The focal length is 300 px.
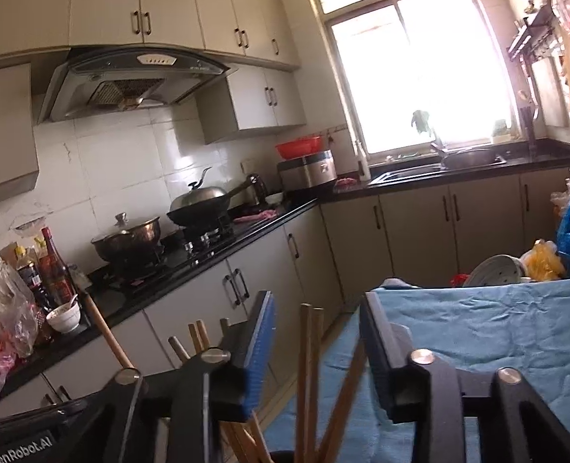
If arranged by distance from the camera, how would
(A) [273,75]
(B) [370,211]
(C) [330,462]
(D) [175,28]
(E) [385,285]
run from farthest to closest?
(A) [273,75]
(B) [370,211]
(D) [175,28]
(E) [385,285]
(C) [330,462]

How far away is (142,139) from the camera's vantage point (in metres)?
1.364

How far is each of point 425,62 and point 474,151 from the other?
790 millimetres

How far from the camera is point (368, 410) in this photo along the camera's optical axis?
30.3cm

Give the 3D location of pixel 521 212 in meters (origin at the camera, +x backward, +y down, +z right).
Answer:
(-1.039, -0.080, 1.079)

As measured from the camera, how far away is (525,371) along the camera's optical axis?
9.60 inches

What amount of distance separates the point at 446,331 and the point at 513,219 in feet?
3.538

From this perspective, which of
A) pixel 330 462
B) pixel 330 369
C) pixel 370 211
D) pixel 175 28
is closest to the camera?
pixel 330 462

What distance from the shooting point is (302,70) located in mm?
1971

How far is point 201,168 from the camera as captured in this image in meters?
1.683

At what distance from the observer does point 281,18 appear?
5.930 ft

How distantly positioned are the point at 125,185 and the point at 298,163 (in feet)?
3.021

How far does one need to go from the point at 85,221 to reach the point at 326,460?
1.336 metres

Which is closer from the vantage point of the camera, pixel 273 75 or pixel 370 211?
pixel 370 211

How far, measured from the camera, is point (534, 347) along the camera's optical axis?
270 millimetres

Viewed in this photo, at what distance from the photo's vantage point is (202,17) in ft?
3.991

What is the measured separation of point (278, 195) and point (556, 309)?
159.8 cm

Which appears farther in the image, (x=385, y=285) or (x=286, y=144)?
(x=286, y=144)

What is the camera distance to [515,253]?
1.106 meters

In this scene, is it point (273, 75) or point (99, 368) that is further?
point (273, 75)

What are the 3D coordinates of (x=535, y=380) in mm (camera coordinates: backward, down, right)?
(-223, 184, 292)

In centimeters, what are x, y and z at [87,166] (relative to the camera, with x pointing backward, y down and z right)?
(-111.5, -28.4, -91.5)

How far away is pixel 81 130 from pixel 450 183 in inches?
68.69
